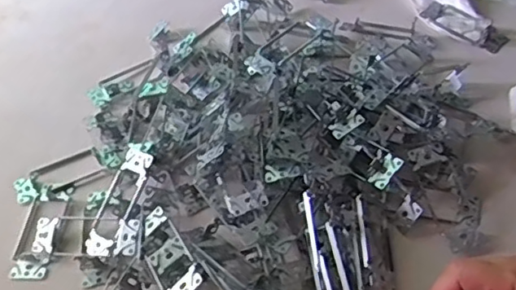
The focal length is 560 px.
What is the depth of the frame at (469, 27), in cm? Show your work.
Opposite edges: (422, 9), (506, 44)
Physical span: about 10.8 cm
Span in pixels = sqrt((506 - 422)^2 + (44 - 9)^2) = 91 px
Distance = focal length * physical span / span in pixels = 560 * 10.8 / 91 = 66.5 cm
